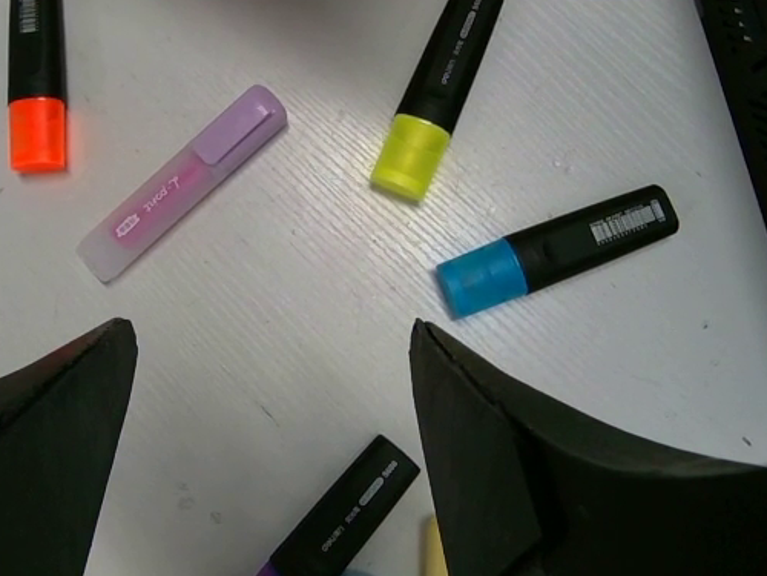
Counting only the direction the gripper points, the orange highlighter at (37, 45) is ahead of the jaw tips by 0.185 meters.
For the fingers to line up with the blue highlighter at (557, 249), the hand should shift 0.119 meters right.
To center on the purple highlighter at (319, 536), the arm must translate right.
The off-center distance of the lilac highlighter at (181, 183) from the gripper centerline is 0.048 meters left.
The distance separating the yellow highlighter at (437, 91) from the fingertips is 0.169 meters.
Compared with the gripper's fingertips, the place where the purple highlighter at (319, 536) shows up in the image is lower.
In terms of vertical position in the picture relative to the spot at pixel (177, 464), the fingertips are further up.
